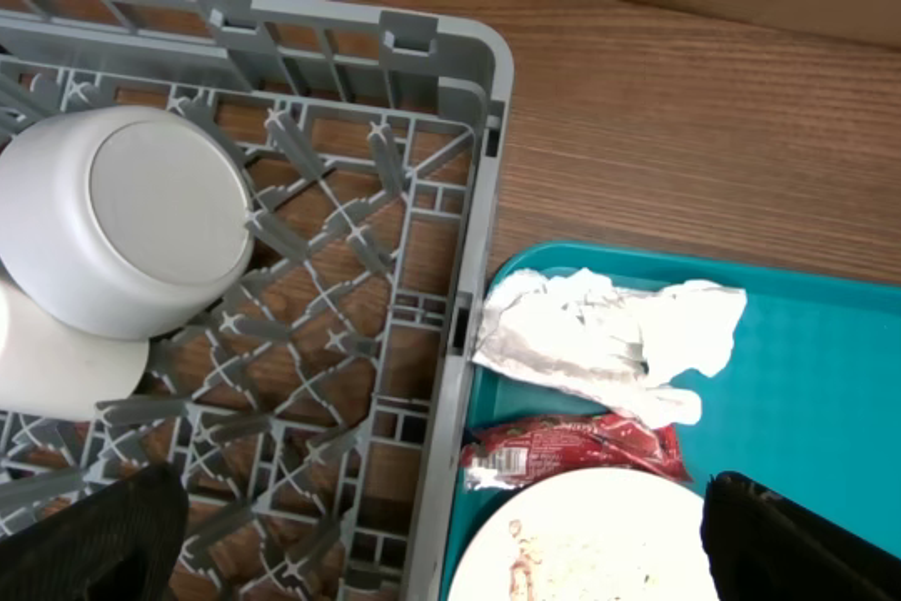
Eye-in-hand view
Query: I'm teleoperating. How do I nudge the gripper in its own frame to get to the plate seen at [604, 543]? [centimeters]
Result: 9.2 cm to the right, 19.3 cm down, 15.0 cm forward
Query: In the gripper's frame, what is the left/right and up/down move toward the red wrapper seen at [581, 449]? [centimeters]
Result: 7.8 cm to the right, 14.4 cm down
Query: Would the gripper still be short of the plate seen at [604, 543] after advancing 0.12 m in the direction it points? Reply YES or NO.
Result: YES
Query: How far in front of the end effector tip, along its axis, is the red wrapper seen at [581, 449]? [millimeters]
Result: About 174 mm
